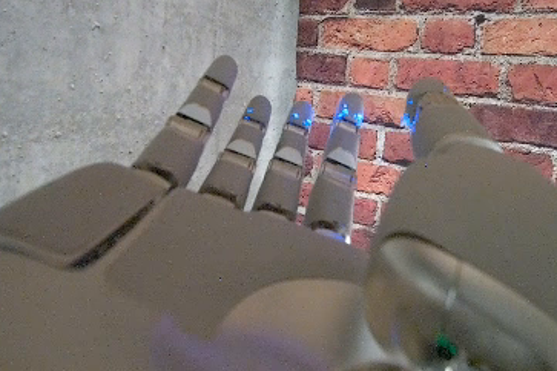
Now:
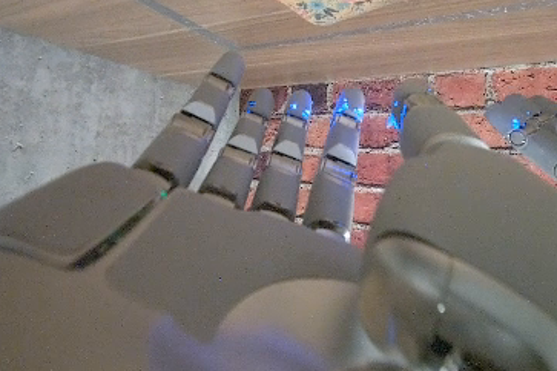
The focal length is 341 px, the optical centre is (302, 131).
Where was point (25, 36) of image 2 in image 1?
out of view
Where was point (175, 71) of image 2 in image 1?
out of view
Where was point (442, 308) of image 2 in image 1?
moved
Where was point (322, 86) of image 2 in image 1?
out of view
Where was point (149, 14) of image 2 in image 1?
out of view
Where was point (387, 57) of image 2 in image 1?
out of view
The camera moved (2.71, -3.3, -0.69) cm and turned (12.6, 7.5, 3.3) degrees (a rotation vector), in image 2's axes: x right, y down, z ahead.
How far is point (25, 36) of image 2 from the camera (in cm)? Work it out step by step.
Same point in image 1: out of view, so can't triangulate
Depth by eye ≈ 44.8 cm
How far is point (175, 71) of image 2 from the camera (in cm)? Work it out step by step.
Same point in image 1: out of view, so can't triangulate
Depth by eye ≈ 62.5 cm
